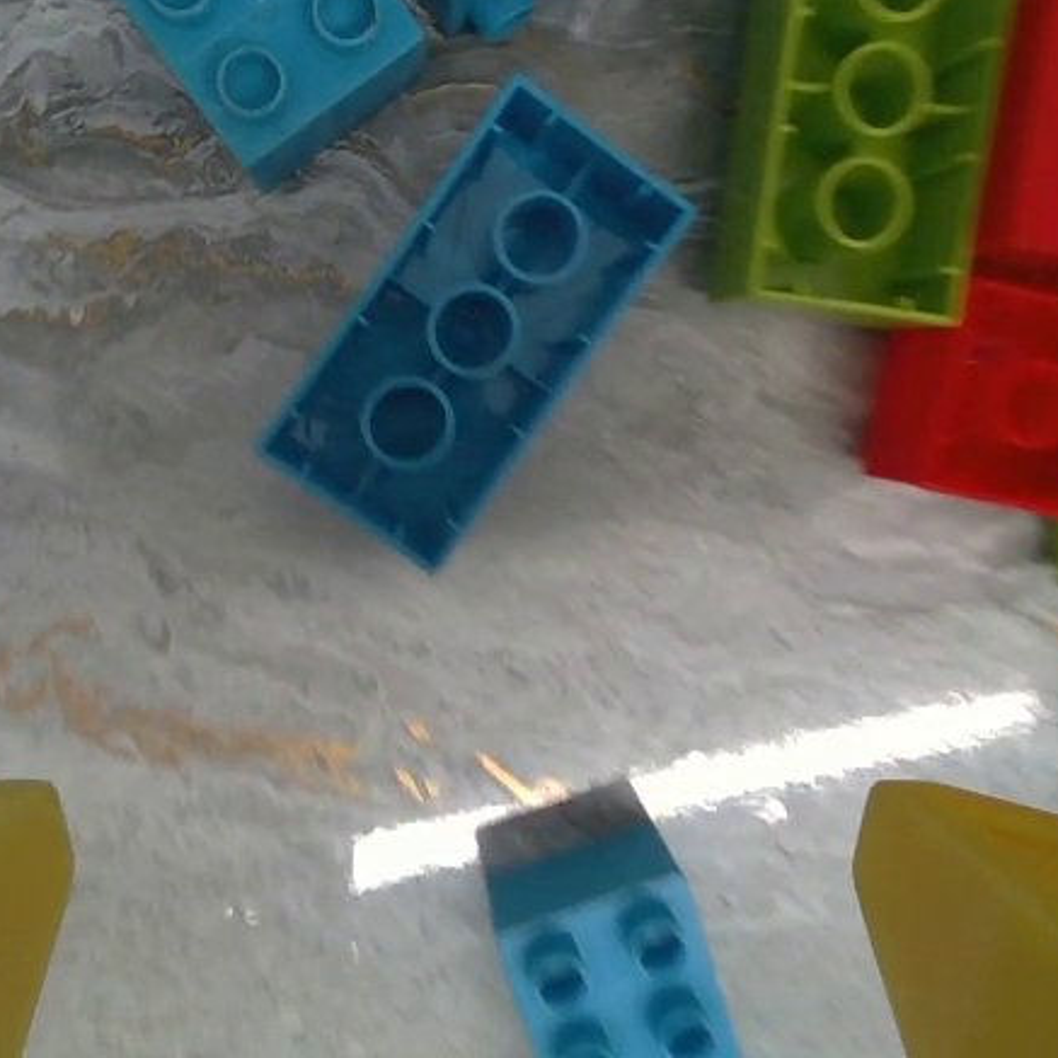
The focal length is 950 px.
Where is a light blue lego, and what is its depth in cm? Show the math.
Pixel: (606, 955)
Endpoints: (509, 975), (695, 913)
Size in the image = sqrt((695 - 509)**2 + (975 - 913)**2) = 196 px
True size ~ 3.1 cm
Depth = focal length * true size / size in the image = 950 * 3.1 / 196 = 15.0 cm
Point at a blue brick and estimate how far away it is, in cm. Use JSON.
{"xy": [260, 3], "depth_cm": 13.0}
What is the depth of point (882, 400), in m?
0.154
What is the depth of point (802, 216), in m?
0.139
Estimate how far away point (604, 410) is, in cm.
15.8
